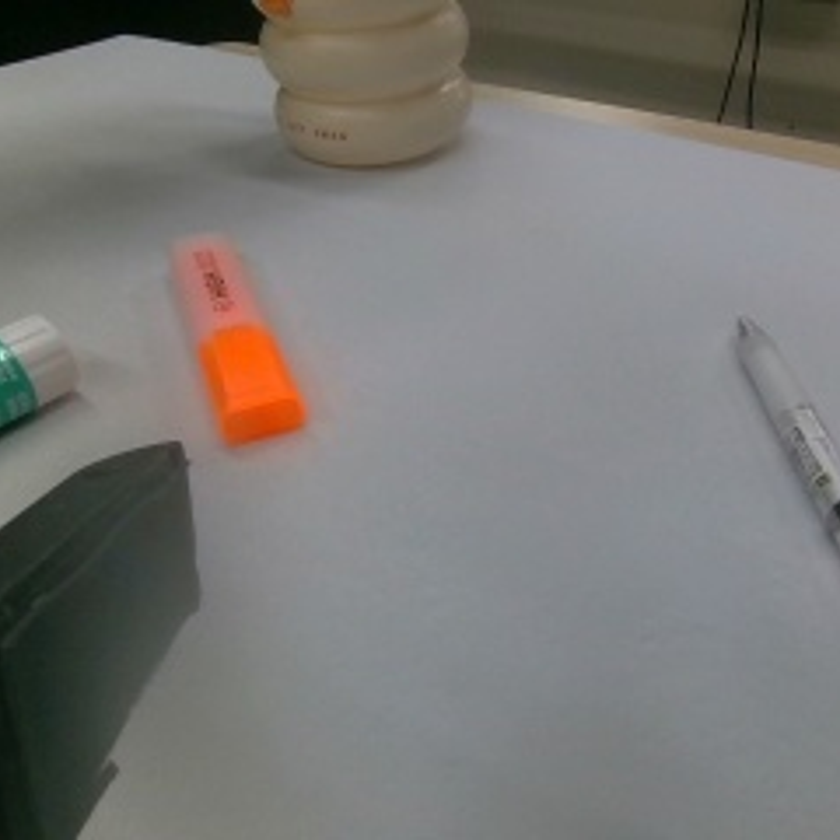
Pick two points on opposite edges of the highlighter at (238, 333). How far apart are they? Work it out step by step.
True size ≈ 2.2 cm
Endpoints: (198, 346), (268, 325)
Size in the image = √((268 − 198)² + (346 − 325)²) = 73 px
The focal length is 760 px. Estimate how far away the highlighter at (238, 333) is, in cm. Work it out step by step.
Distance = focal length × true size / size in the image = 760 × 2.2 / 73 = 22.9 cm
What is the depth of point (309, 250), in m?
0.311
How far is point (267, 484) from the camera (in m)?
0.203
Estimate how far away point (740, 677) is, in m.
0.156
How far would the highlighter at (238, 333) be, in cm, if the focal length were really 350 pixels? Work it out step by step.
Distance = focal length × true size / size in the image = 350 × 2.2 / 73 = 10.5 cm
